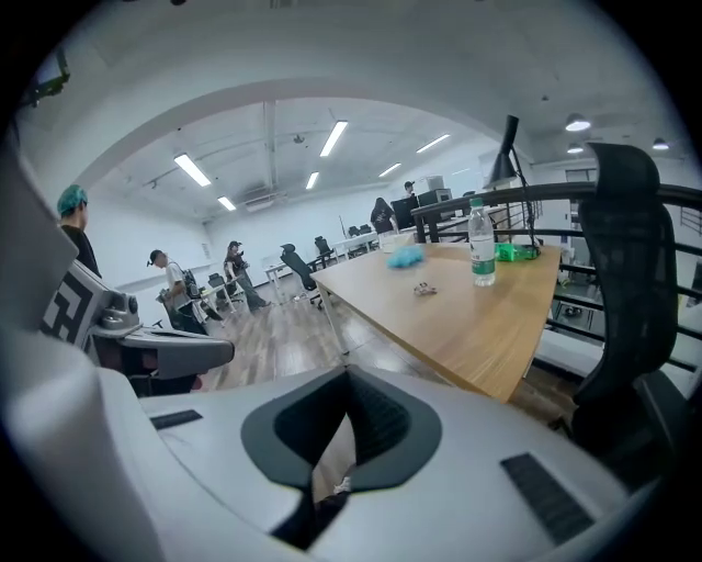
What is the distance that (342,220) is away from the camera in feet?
19.563

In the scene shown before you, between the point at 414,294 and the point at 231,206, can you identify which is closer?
the point at 414,294

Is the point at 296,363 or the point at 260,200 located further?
the point at 260,200

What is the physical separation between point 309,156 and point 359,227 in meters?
3.005

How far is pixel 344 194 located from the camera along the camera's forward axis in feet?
19.093

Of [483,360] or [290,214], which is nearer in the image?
[483,360]

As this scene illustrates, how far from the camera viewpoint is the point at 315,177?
4.140 m

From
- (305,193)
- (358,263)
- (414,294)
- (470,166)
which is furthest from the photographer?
(305,193)

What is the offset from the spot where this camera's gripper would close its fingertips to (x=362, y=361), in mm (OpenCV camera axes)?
(105, 575, 1089)

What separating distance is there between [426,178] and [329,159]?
11.247 feet

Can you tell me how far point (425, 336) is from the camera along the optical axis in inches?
11.19

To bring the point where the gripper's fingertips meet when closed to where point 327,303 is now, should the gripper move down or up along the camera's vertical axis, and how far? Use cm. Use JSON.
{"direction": "down", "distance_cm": 11.9}

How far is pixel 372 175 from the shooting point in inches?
224.41

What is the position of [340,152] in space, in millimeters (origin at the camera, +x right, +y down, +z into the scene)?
(-254, -3530, 3884)

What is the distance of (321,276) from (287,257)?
5.201 feet

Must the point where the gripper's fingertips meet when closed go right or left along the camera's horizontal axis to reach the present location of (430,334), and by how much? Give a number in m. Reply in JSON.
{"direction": "right", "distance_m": 0.158}

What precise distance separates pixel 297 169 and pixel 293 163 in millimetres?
424

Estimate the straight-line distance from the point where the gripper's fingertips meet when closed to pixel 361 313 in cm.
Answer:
35.7

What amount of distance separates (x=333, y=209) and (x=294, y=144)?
291.3cm

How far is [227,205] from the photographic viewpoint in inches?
148.77

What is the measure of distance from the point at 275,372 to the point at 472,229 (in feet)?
5.466

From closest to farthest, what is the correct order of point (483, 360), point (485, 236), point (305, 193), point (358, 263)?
point (483, 360)
point (485, 236)
point (358, 263)
point (305, 193)

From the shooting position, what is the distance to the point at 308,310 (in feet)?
8.093

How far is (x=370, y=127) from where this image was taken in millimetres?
3030

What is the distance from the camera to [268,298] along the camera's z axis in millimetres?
3839

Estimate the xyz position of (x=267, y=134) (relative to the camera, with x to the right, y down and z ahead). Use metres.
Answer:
(-1.557, -2.746, 2.315)

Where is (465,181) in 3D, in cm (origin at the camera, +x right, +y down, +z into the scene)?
(330.7, -281.6, 374.1)
